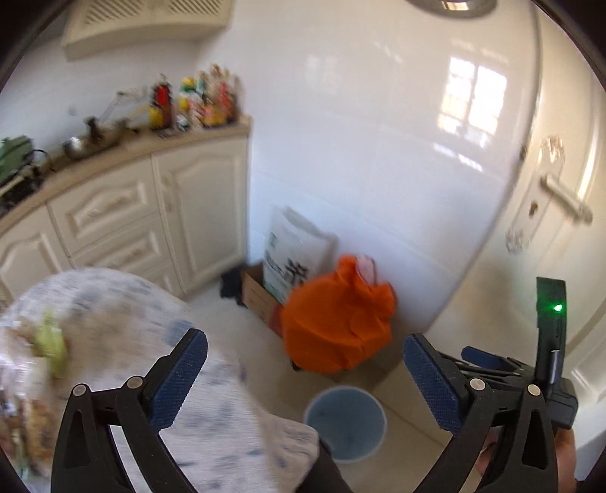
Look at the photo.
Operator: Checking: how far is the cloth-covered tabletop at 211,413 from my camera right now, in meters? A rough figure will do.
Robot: 0.17 meters.
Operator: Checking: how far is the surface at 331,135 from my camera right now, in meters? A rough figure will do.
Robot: 0.65 meters.
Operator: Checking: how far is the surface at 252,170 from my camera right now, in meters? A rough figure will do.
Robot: 0.95 meters.
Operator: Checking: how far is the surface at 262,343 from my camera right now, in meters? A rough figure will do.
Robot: 1.00 meters.
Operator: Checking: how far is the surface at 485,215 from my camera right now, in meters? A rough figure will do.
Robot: 0.46 meters.
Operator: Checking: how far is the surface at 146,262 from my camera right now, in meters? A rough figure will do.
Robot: 0.81 meters.
